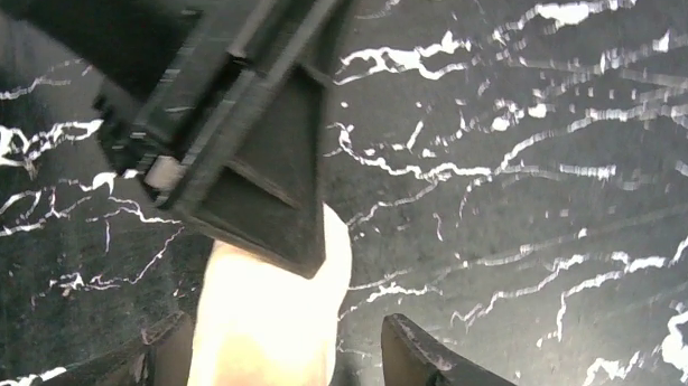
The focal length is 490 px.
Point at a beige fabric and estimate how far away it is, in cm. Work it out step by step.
Location: (268, 310)
Endpoints: (199, 310), (335, 334)
Span in pixels = sqrt((335 - 199)^2 + (334 - 310)^2) = 138 px
Physical span ≈ 5.4 cm
Depth = focal length * physical span / span in pixels = 490 * 5.4 / 138 = 19.2 cm
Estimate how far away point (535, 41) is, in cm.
26.7
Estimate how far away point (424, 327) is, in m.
0.22
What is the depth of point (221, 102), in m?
0.14
